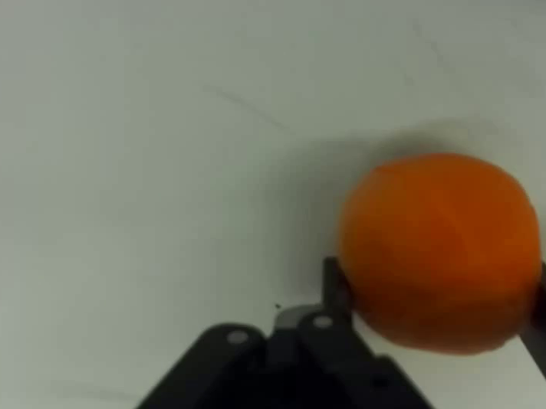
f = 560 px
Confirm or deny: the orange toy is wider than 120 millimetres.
No

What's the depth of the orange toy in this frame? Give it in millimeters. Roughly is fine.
About 141 millimetres

